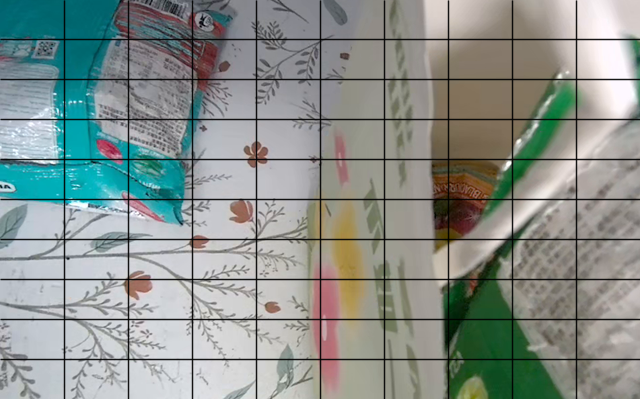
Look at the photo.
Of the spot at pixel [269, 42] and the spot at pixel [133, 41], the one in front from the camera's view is the spot at pixel [133, 41].
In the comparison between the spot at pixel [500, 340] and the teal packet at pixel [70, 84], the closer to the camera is the spot at pixel [500, 340].
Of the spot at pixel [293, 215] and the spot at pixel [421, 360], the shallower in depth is the spot at pixel [421, 360].
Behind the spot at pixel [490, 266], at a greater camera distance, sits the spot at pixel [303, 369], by 21.0 centimeters.
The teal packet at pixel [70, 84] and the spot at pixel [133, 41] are 4.2 centimeters apart.
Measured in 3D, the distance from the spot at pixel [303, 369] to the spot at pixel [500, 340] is 23.4 centimeters.
